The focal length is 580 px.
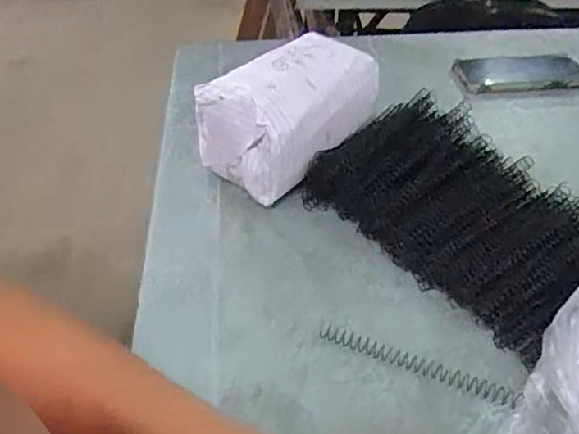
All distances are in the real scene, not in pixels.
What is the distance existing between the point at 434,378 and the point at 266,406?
0.126 metres

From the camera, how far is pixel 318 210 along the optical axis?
1.913ft

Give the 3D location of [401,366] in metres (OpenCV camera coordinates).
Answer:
(0.085, 0.113, 0.448)

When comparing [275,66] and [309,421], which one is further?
[275,66]

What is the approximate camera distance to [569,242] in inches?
19.86

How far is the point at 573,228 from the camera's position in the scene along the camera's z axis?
513 millimetres

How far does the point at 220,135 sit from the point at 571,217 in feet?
1.120

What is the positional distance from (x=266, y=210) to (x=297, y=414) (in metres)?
0.226

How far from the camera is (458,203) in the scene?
0.550 m

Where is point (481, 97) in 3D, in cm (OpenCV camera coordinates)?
(26.1, -16.2, 77.5)

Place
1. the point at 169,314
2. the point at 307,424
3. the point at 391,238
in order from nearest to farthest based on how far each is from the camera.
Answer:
the point at 307,424
the point at 169,314
the point at 391,238

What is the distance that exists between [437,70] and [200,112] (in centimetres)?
52.4

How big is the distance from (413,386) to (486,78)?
1.680ft

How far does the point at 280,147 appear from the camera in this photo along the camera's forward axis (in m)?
0.539

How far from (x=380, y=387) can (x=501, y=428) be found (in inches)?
3.42

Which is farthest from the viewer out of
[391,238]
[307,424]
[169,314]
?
[391,238]

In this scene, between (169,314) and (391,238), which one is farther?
(391,238)

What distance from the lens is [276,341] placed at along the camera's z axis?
1.547ft

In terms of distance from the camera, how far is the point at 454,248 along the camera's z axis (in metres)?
0.523

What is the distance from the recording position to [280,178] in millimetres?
559

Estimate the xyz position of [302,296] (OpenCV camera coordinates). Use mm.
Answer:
(11, 68, 503)

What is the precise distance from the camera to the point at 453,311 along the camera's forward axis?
0.486 metres
